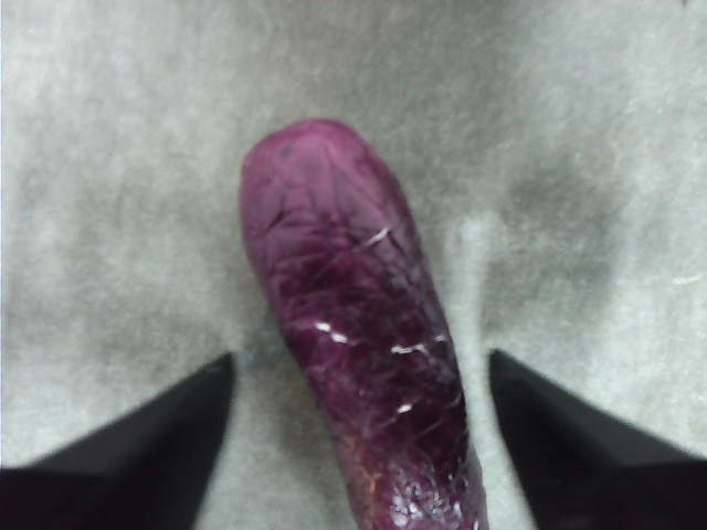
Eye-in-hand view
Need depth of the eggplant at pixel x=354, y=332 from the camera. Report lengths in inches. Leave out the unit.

4.2

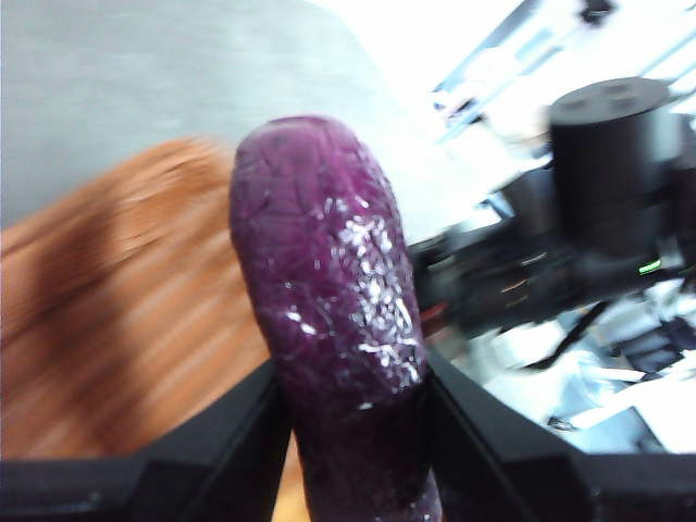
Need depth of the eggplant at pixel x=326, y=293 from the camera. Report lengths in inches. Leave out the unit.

3.6

